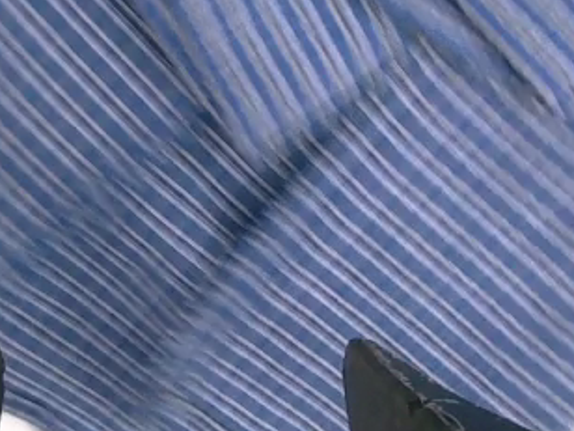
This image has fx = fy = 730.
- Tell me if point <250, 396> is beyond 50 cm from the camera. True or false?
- False
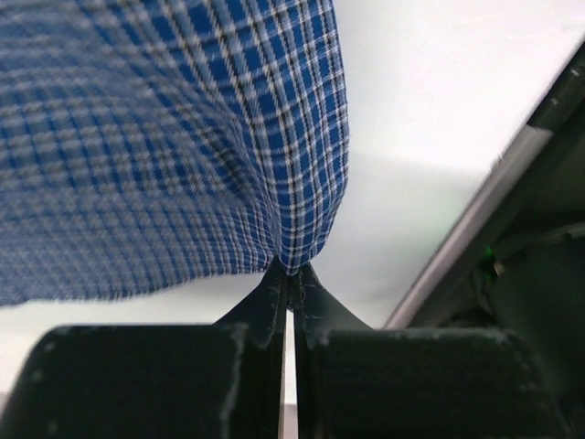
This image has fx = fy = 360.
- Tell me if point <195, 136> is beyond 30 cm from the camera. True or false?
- False
